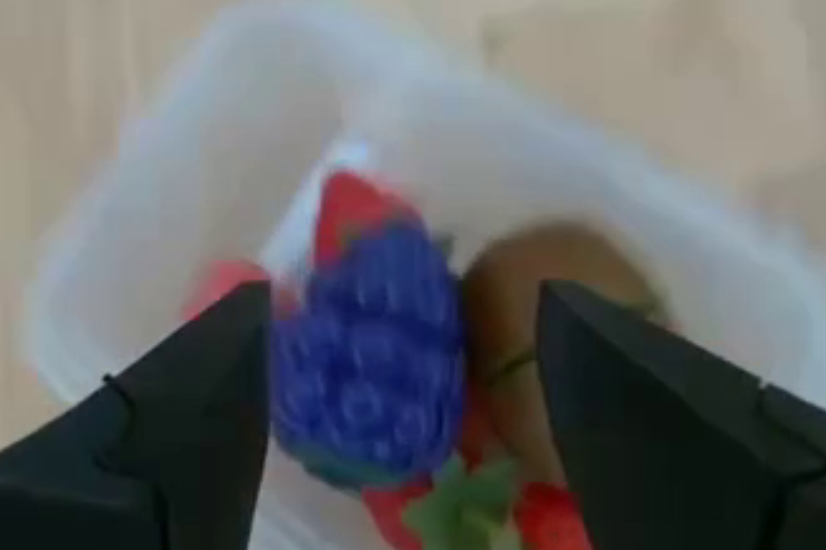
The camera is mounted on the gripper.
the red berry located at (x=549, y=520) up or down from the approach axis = Down.
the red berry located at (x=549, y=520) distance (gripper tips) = 0.10 metres.
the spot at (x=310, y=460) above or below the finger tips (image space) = Below.
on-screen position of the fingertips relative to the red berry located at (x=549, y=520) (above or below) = Above.
